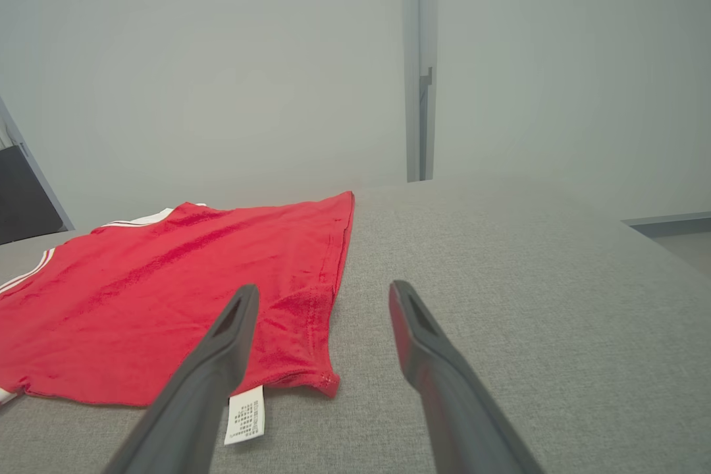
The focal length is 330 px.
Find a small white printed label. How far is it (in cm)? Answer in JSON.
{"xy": [245, 426], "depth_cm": 19.5}
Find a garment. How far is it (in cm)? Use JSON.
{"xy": [84, 331], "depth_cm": 29.0}
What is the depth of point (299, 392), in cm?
22.1
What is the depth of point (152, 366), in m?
0.250
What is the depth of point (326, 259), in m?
0.328
